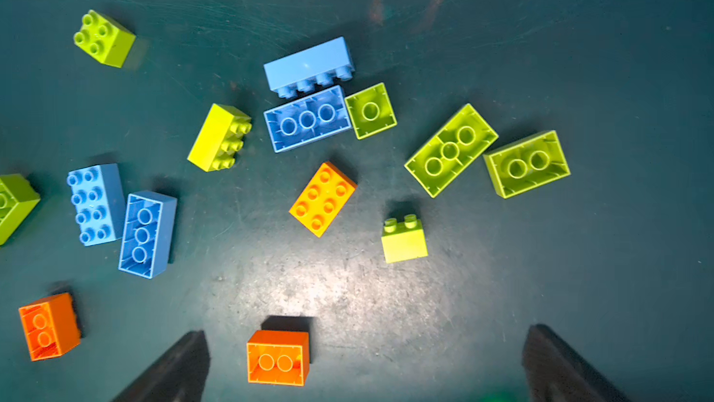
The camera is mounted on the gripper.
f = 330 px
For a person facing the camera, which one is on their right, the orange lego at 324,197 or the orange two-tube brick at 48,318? the orange two-tube brick
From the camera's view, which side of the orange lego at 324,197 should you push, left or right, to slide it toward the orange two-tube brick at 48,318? right
